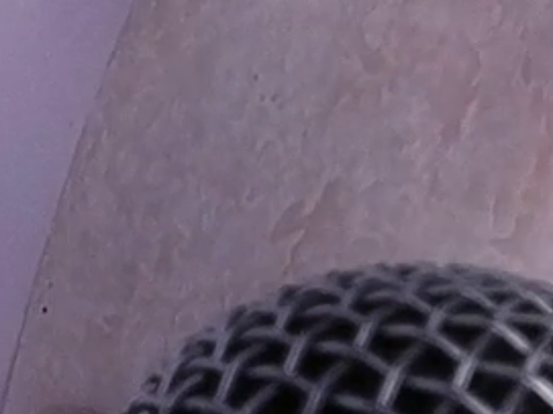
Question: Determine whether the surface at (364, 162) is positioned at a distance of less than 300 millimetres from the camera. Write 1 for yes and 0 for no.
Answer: 0

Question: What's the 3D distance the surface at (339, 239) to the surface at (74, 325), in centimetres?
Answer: Around 20.6 centimetres

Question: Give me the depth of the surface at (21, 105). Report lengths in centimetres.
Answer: Around 46.5 centimetres

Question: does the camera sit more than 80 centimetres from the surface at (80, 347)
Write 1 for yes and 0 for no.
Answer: 0

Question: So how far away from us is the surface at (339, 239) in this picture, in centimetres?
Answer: Around 36.7 centimetres

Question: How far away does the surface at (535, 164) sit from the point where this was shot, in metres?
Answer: Around 0.317 metres

